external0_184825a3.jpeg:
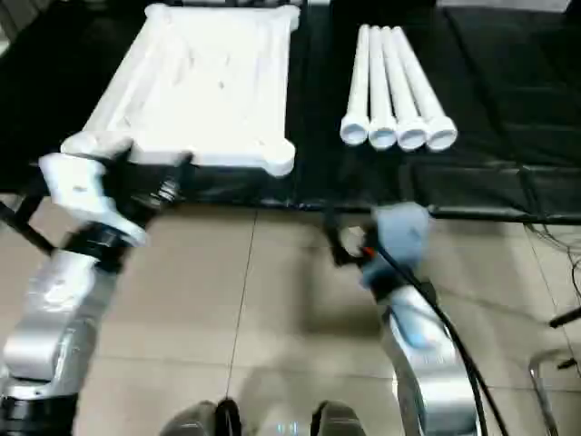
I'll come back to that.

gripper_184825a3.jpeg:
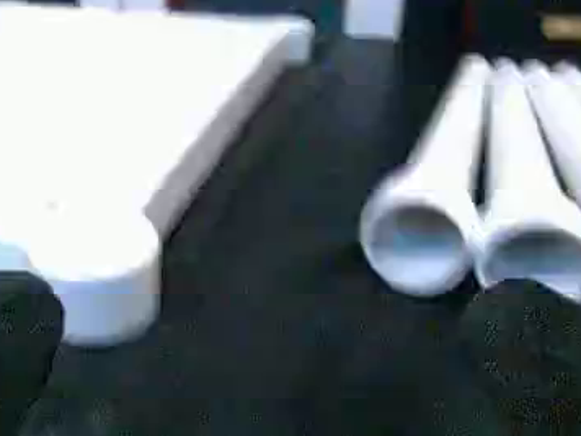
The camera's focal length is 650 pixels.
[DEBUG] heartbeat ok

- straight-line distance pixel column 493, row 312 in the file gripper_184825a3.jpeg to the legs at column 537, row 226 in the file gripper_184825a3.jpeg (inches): 10.5
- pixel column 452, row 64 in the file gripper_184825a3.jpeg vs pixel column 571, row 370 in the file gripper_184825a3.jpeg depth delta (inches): 27.7
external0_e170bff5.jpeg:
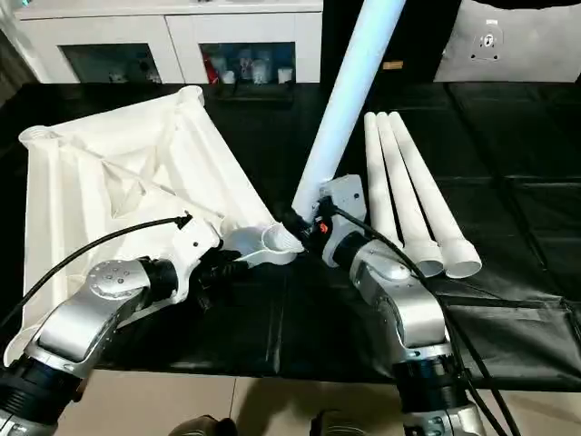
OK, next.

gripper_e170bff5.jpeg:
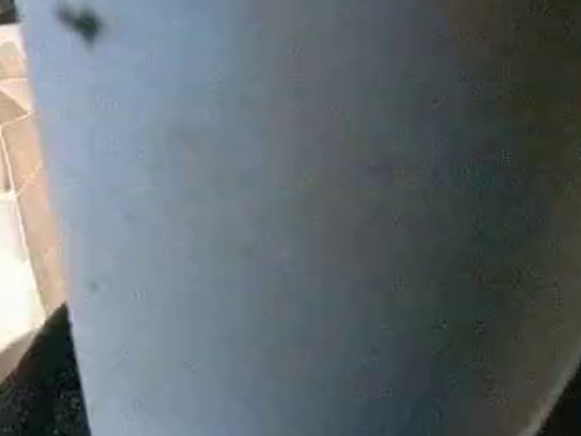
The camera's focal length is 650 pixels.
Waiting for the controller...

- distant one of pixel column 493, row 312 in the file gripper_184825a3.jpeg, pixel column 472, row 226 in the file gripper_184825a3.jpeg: pixel column 472, row 226 in the file gripper_184825a3.jpeg
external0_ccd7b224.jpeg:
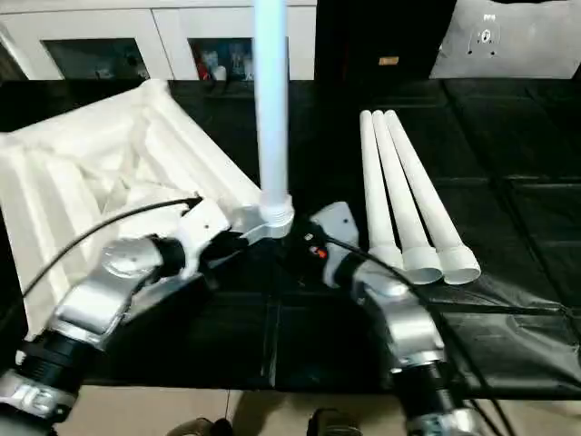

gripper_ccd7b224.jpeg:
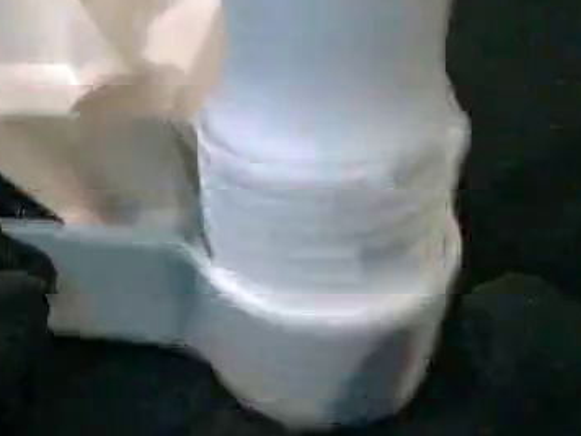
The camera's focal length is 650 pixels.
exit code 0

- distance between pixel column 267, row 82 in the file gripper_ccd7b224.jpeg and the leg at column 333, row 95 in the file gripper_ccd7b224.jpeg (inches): 0.5
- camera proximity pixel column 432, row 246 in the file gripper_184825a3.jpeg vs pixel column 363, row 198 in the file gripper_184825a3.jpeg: pixel column 432, row 246 in the file gripper_184825a3.jpeg
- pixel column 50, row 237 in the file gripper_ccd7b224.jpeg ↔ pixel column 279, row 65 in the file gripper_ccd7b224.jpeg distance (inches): 2.6
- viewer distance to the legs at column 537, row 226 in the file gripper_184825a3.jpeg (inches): 13.5
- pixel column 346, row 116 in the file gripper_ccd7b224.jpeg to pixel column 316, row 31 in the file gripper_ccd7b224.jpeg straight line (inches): 0.6
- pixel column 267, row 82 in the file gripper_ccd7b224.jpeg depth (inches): 4.5
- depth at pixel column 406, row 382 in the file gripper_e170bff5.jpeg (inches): 2.1
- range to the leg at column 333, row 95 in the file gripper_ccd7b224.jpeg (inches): 4.5
